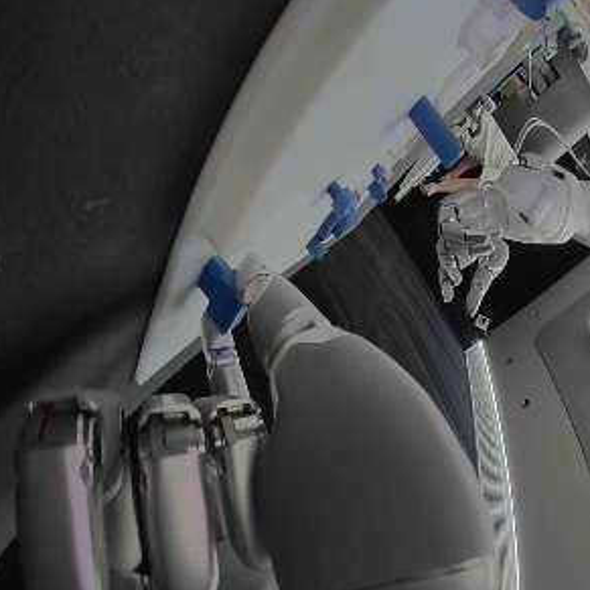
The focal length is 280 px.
Measured from the camera, point (503, 428) is 1645mm away.
From the viewpoint of this photo, point (171, 309) is 133mm away.
Along the optical axis, point (424, 240) is offset behind point (163, 163) by 2423mm.
The segment joining point (163, 163) and point (171, 309) has a length of 75mm.
Point (108, 228) has a depth from the camera of 68mm.
Point (163, 207) sits 85mm from the camera.
